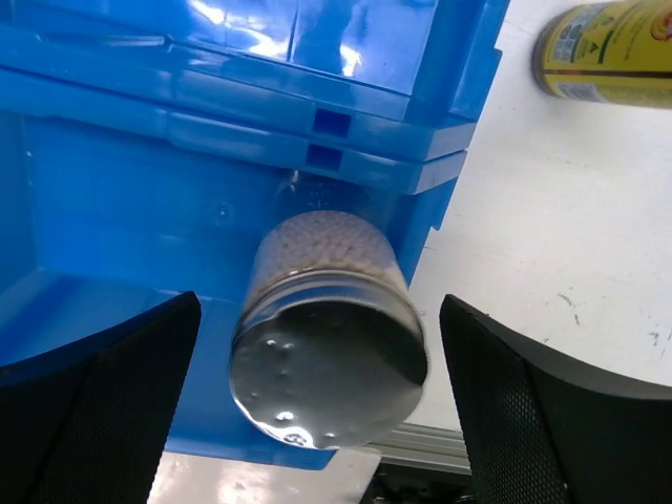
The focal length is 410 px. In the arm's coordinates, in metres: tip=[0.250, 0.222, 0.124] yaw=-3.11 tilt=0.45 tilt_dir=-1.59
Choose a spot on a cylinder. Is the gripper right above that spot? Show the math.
Cylinder: at (328, 370)
Where the gripper would land: (318, 304)
Error right in the picture ~ 0.004 m
Error up in the picture ~ 0.004 m
Picture right, in the arm's axes = (cos(yaw), sin(yaw)) = (cos(-3.11), sin(-3.11)) = (-1.000, -0.032)
Picture up, in the arm's axes = (-sin(yaw), cos(yaw)) = (0.032, -1.000)
Move = error right * picture right + error up * picture up = 0.004 * (-1.000, -0.032) + 0.004 * (0.032, -1.000) = (-0.004, -0.004) m
Goal = tip + move = (0.250, 0.222) + (-0.004, -0.004) = (0.246, 0.218) m
Distance to move = sqrt((-0.004)**2 + (-0.004)**2) = 0.006 m
Lined up (within 0.02 m)? 0.006 < 0.02, so yes
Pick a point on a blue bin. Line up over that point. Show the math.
Blue bin: at (139, 186)
Where the gripper would land: (318, 304)
Error right in the picture ~ -0.108 m
Error up in the picture ~ 0.013 m
Picture right, in the arm's axes = (cos(yaw), sin(yaw)) = (cos(-3.11), sin(-3.11)) = (-1.000, -0.032)
Picture up, in the arm's axes = (-sin(yaw), cos(yaw)) = (0.032, -1.000)
Move = error right * picture right + error up * picture up = -0.108 * (-1.000, -0.032) + 0.013 * (0.032, -1.000) = (0.108, -0.010) m
Goal = tip + move = (0.250, 0.222) + (0.108, -0.010) = (0.358, 0.212) m
Distance to move = sqrt(0.108**2 + (-0.010)**2) = 0.108 m
Lined up before moving (within 0.02 m)? 0.108 >= 0.02, so no
